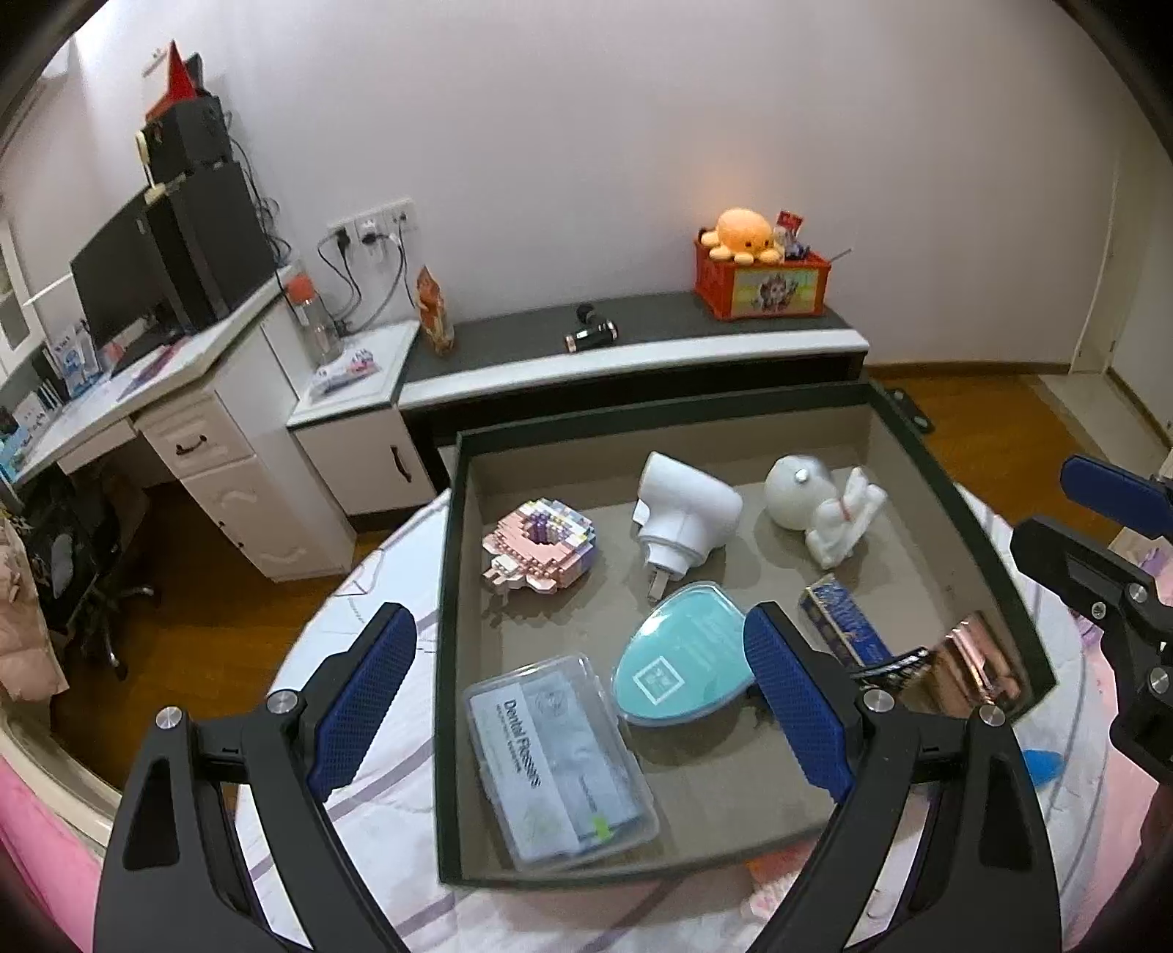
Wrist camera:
Input: I want a half-size crop that excludes the astronaut figurine. Which half do I discard, right or left? Format: JSON
Output: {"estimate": "right"}
Input: If the pink block toy were stacked directly on top of the astronaut figurine, which way would the pink block toy have to shift sideways in the image: right or left? Format: JSON
Output: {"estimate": "right"}
